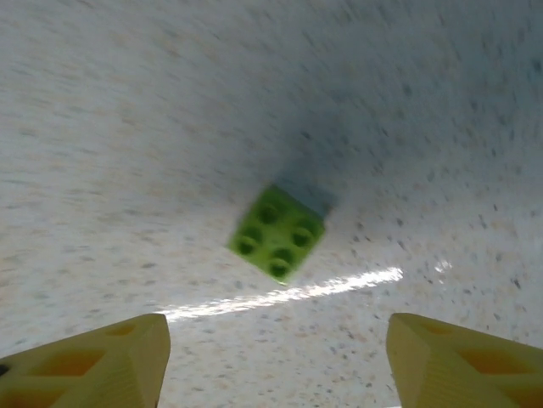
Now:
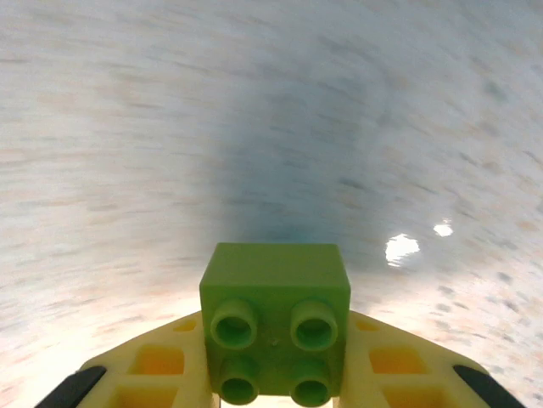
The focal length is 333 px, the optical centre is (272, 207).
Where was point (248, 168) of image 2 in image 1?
[239, 112]
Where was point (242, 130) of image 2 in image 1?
[240, 85]
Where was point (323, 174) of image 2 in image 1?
[289, 125]
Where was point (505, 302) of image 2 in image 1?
[398, 241]
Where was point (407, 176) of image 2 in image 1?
[344, 137]
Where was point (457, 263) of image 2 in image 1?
[370, 206]
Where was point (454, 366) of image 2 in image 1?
on the gripper
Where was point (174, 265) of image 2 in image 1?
[172, 174]
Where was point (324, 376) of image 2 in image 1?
on the gripper
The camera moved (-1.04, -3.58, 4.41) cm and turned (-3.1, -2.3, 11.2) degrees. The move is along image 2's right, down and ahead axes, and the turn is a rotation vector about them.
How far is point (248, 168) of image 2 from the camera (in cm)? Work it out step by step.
Same point in image 1: (239, 112)
Lens distortion: small
Corrected for the turn = (239, 112) rotated by (3.1, 2.3, -11.2) degrees = (232, 100)
Shift in y = 100 - 168 = -68 px
Pixels from centre = 100 - 207 = -107 px
Depth = (focal length × move down - pixels from centre × move ahead) / shift = (333 × (-3.58) - (-107) × 4.41) / (-68) = (-1192.14 - (-471.87)) / (-68) = -720.27 / (-68) = 10.6 cm
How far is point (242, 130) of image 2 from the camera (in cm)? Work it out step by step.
Same point in image 1: (240, 85)
Lens distortion: small
Corrected for the turn = (240, 85) rotated by (3.1, 2.3, -11.2) degrees = (228, 72)
Shift in y = 72 - 130 = -58 px
Pixels from centre = 72 - 207 = -135 px
Depth = (focal length × move down - pixels from centre × move ahead) / shift = (333 × (-3.58) - (-135) × 4.41) / (-58) = (-1192.14 - (-595.35)) / (-58) = -596.79 / (-58) = 10.3 cm
